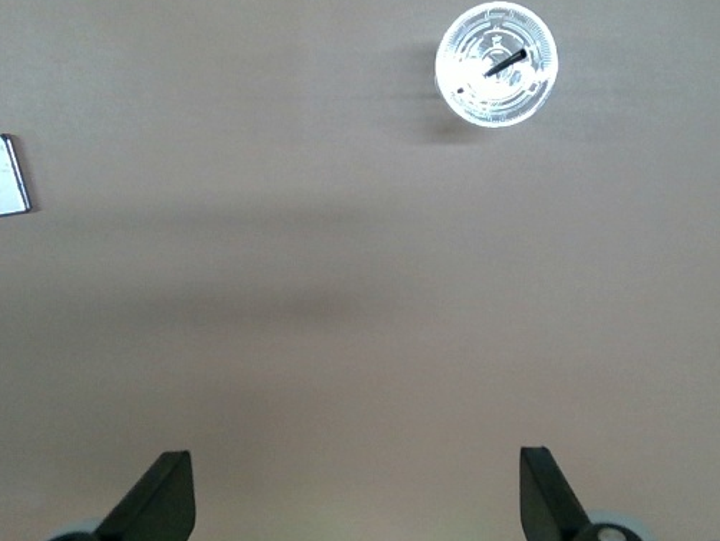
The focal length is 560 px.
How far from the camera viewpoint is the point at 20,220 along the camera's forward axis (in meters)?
0.66

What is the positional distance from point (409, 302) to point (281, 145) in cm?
22.6

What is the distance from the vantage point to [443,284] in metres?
0.63

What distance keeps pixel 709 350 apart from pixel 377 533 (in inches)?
18.38

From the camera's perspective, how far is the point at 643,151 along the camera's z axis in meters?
0.57

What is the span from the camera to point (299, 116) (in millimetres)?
598

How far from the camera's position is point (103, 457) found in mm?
728

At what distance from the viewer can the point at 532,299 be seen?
62.6cm

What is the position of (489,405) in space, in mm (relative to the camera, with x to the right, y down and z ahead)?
(157, 162, 664)

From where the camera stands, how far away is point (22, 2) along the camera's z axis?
23.32 inches

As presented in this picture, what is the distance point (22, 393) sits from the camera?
0.71 meters

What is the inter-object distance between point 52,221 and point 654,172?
2.221 ft

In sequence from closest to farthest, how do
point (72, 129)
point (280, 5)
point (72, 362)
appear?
1. point (280, 5)
2. point (72, 129)
3. point (72, 362)

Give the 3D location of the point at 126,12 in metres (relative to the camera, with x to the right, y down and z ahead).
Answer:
(-0.244, -0.271, 0.586)

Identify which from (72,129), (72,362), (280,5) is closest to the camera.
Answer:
(280,5)

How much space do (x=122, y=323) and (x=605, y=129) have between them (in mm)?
594

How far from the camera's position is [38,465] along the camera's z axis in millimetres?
740

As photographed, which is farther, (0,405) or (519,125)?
(0,405)

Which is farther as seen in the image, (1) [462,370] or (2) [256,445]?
(2) [256,445]

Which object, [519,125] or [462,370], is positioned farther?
[462,370]

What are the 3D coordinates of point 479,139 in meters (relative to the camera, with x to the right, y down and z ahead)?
(0.129, -0.140, 0.587)

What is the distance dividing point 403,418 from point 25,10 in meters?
0.61

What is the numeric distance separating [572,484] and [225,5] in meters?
0.69
